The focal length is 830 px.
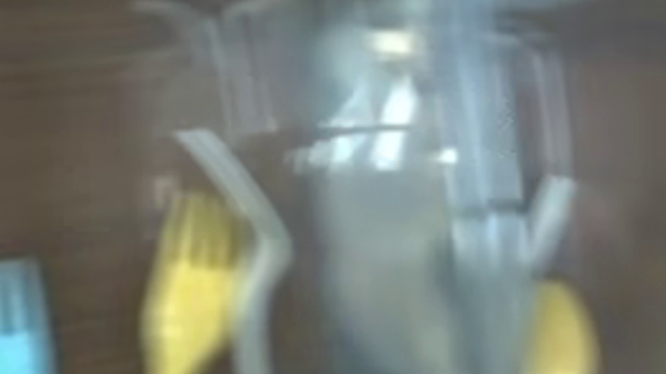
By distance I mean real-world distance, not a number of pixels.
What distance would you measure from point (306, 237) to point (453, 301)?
0.224 feet

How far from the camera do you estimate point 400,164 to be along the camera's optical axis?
12.10 inches

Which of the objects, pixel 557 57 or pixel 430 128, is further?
pixel 557 57

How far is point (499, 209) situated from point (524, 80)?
2.11 inches

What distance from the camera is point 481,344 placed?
0.33 m

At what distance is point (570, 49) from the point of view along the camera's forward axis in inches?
14.21

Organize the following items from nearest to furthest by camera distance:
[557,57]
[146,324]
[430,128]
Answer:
[146,324] < [430,128] < [557,57]

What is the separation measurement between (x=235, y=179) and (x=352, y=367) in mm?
81

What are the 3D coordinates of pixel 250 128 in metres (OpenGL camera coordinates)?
(-0.029, 0.020, -0.282)

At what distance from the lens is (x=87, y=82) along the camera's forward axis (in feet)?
0.83

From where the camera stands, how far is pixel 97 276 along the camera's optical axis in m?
0.25

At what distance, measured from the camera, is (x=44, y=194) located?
24.5cm

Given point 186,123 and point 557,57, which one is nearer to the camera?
point 186,123

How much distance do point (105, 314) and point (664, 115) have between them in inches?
10.35

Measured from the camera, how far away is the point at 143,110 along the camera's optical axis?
0.26 m

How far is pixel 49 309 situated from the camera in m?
0.24

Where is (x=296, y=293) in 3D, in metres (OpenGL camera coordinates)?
(-0.014, -0.037, -0.290)

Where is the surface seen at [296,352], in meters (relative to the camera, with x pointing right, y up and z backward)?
(-0.014, -0.058, -0.289)

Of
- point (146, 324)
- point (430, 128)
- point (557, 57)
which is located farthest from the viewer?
point (557, 57)

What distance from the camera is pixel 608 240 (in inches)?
14.52

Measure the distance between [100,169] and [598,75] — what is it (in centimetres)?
21.9

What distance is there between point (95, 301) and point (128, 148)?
50 millimetres

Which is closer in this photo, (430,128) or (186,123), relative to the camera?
(186,123)
